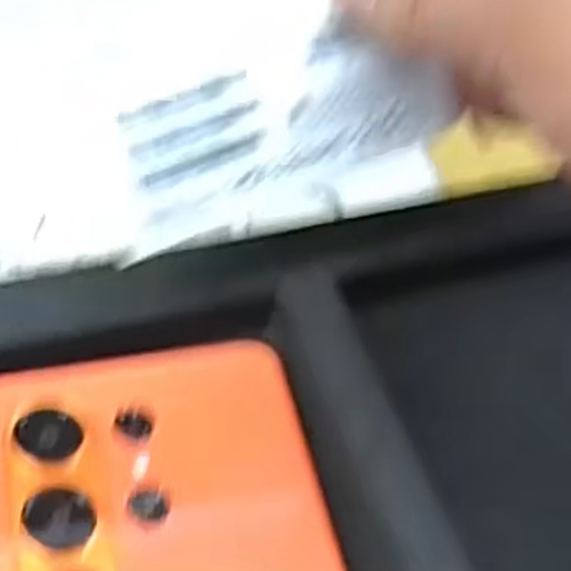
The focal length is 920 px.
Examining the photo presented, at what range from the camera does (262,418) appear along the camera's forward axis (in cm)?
22.4

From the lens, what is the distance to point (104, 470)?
20.9cm

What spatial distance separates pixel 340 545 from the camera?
0.687 ft

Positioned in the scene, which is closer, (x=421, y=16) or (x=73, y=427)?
(x=421, y=16)

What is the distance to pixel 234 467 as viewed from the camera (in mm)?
217

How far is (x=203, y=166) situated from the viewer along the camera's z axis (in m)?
0.20

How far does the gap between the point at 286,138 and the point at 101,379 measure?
0.237 ft

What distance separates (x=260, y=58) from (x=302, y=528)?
10.5 cm

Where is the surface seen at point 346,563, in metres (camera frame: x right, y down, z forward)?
(0.013, 0.061, 0.207)

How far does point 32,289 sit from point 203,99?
64mm

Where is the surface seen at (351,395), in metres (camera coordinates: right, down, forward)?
(0.015, 0.025, 0.219)

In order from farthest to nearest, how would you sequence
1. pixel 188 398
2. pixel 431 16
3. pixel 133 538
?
pixel 188 398, pixel 133 538, pixel 431 16

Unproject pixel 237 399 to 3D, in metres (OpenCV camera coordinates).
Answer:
(-0.012, 0.028, 0.225)

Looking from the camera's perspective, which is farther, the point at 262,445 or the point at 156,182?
the point at 262,445

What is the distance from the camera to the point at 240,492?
0.21 metres

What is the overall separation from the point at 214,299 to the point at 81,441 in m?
0.05

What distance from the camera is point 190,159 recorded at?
7.80 inches

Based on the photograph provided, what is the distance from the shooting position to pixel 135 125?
193mm

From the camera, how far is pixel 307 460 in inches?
8.66

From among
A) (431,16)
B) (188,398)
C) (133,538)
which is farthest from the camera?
(188,398)

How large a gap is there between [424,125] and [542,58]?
2.37 inches

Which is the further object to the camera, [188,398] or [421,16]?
[188,398]

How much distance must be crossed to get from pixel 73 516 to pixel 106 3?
11.0 cm
